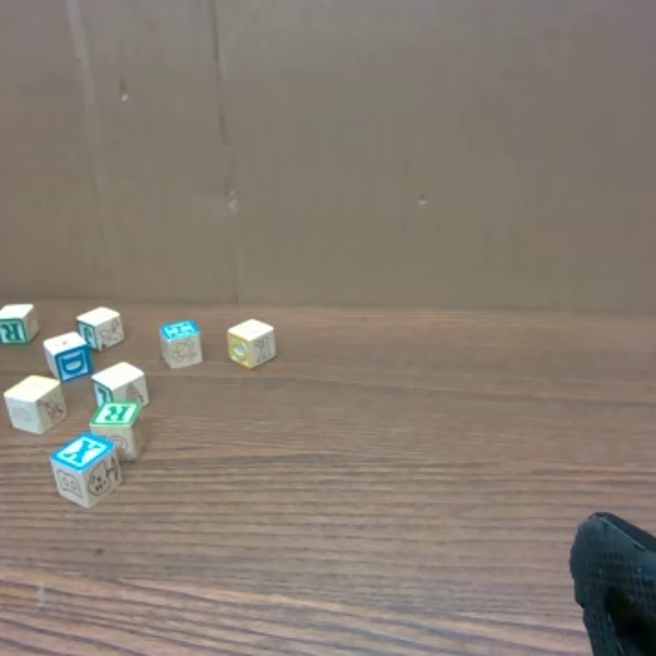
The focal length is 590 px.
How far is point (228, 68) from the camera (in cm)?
55.4
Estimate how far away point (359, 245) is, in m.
0.607
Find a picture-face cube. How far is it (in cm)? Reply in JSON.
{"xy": [35, 401], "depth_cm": 43.3}
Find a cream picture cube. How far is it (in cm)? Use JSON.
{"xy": [250, 336], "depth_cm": 51.4}
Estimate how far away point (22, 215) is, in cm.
65.8
